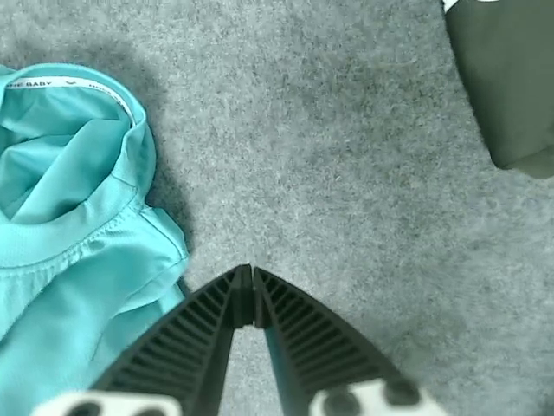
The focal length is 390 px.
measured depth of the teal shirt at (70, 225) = 18.5 cm
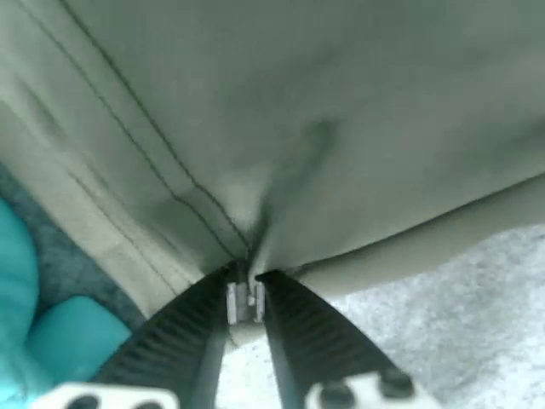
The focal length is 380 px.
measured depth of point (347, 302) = 14.7 cm
